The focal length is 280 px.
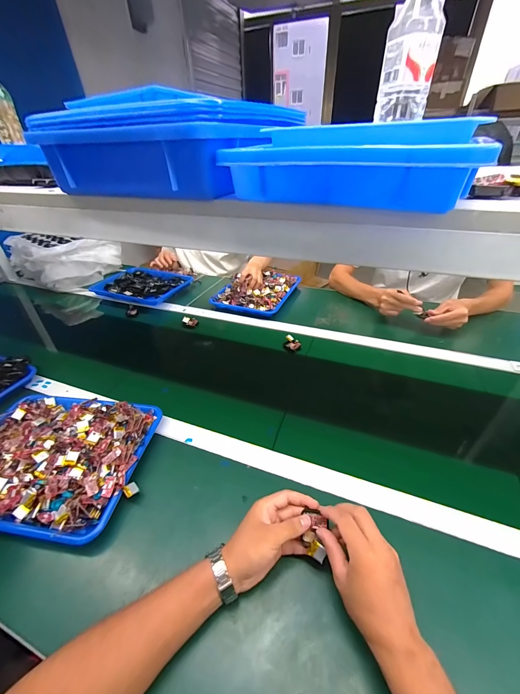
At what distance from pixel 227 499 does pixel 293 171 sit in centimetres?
45.4

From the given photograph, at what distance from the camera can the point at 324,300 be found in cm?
100.9

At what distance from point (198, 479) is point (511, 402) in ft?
2.591

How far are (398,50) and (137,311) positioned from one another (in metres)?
0.860

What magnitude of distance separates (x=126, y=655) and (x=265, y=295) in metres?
0.832

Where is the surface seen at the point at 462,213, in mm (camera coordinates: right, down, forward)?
(168, -110, 233)

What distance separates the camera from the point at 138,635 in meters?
0.291

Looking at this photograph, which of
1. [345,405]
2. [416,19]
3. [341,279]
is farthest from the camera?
[345,405]

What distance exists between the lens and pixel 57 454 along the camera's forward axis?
46.8cm

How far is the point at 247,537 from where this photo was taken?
34.6 centimetres

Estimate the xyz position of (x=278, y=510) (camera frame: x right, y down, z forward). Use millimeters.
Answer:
(25, 223, 386)

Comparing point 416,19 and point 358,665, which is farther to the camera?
point 416,19

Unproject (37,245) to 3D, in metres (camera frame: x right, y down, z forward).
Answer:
(-0.829, -0.376, 1.047)

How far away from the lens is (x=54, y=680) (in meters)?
0.267

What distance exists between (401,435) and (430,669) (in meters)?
1.036

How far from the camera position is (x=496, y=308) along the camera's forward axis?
0.867 metres

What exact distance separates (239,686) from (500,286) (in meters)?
1.052

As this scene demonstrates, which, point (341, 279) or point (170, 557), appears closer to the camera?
point (170, 557)

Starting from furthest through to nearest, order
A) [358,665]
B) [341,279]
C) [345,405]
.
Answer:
[345,405] > [341,279] > [358,665]

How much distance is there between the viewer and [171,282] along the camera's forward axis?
3.402ft

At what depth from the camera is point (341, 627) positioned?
0.332 m

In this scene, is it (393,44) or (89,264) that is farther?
(89,264)

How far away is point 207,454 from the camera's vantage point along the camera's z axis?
502mm
